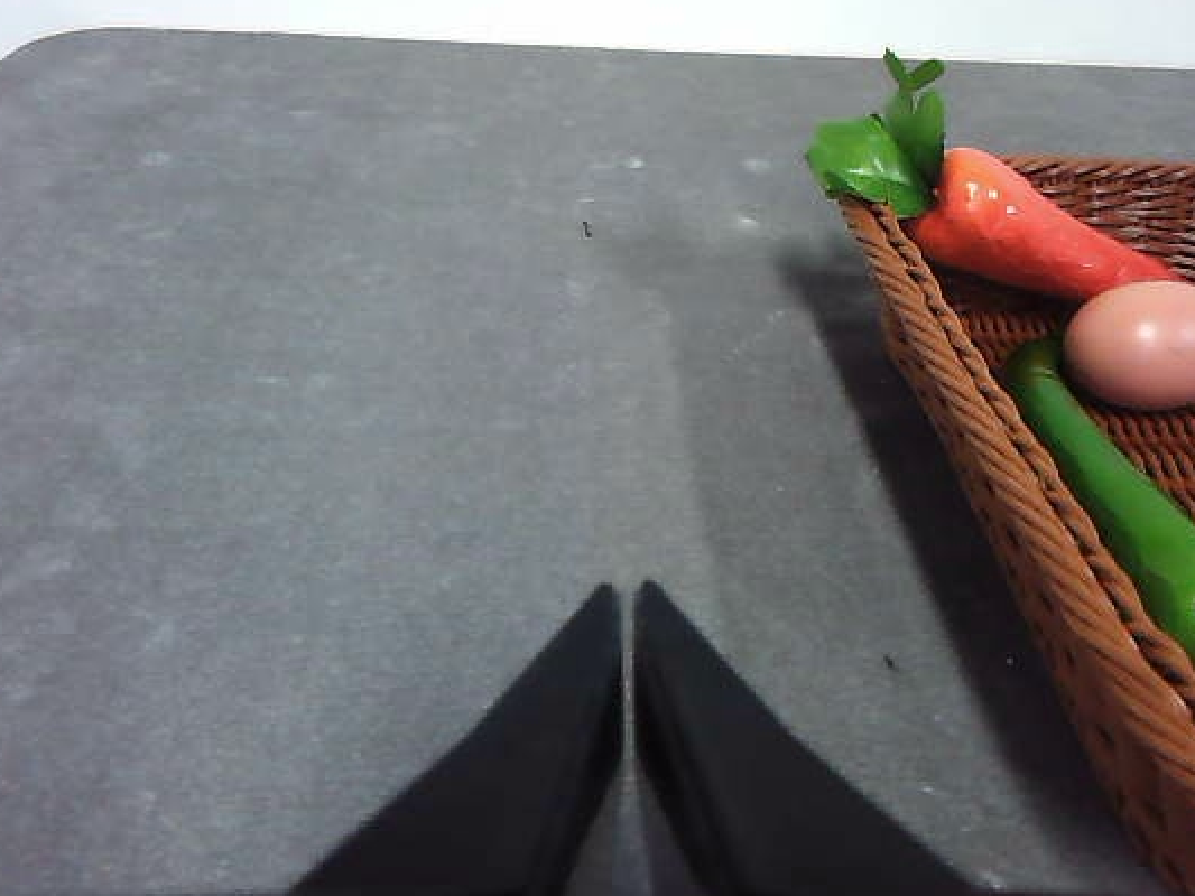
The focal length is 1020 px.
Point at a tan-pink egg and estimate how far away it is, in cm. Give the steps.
Position in the image: (1155, 341)
Opposite edges: (1155, 281), (1155, 408)
Apparent span = 408 - 281 = 127 px
Actual span ≈ 4.4 cm
Distance = focal length · actual span / apparent span = 1020 · 4.4 / 127 = 35.3 cm
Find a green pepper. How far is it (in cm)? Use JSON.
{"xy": [1135, 527], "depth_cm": 26.0}
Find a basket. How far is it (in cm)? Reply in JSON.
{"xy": [1081, 592], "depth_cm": 21.0}
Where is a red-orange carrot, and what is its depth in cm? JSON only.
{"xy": [1041, 234], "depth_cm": 36.4}
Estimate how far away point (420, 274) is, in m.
0.43
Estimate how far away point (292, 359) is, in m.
0.37
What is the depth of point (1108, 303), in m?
0.35
